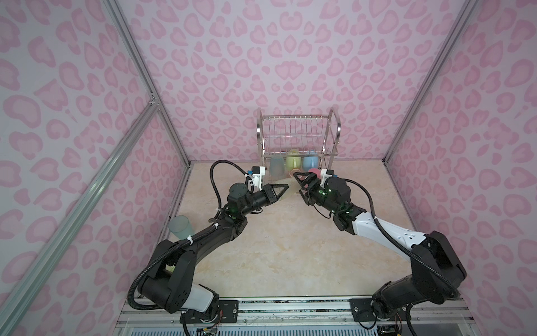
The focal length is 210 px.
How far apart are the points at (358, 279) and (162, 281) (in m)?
0.708
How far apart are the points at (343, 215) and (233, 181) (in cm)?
67.5
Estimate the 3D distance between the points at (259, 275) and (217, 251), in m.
0.204
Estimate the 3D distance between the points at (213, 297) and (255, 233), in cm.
33.9
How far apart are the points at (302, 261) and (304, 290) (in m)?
0.107
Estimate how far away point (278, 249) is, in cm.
89.5
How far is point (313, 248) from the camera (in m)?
0.901
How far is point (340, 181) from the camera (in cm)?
65.4
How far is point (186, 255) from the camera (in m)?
0.449
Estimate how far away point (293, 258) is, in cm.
87.5
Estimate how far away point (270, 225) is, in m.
0.973
